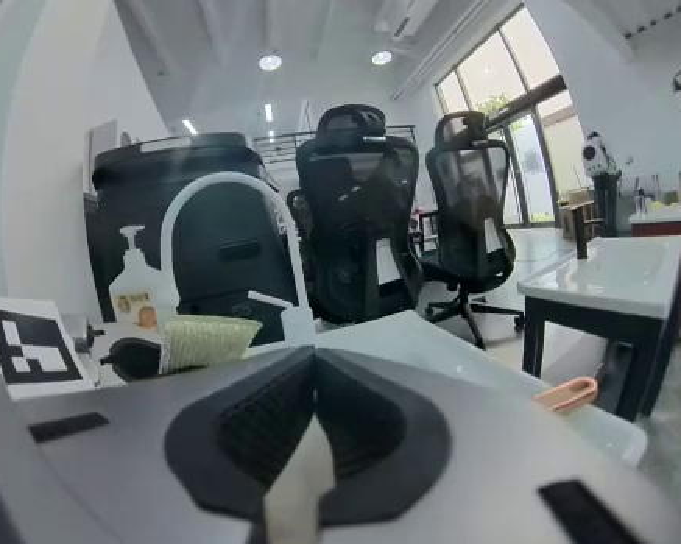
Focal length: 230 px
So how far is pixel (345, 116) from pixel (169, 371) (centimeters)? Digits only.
83.7
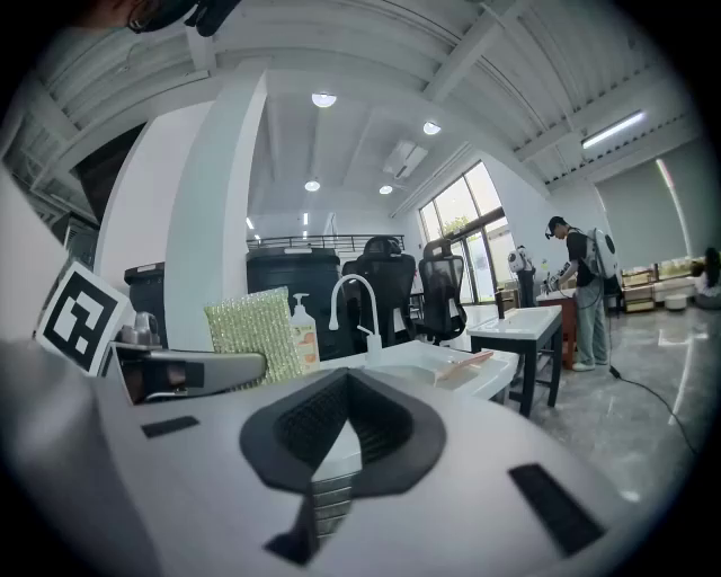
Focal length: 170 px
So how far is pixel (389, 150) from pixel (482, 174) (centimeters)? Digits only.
280.3
